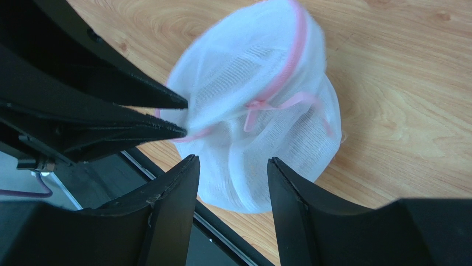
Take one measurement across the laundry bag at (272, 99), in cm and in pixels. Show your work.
Actual size ~ 13.9 cm
Edges: (178, 151), (324, 72)
Size in pixels = sqrt((324 - 178)**2 + (151 - 72)**2) = 166 px
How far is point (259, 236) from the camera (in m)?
0.248
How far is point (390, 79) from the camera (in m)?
0.196
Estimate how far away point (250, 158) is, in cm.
18.0
